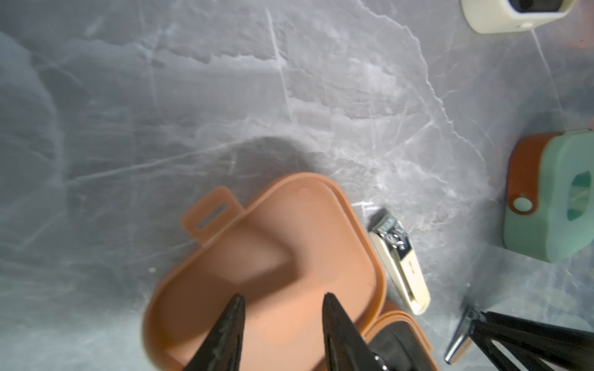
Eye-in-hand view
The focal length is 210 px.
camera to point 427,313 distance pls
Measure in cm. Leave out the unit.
17.5
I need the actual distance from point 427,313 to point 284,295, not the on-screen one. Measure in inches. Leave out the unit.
5.5
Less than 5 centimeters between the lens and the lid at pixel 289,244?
nope
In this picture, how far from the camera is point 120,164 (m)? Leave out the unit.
0.088
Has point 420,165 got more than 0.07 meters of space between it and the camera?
yep
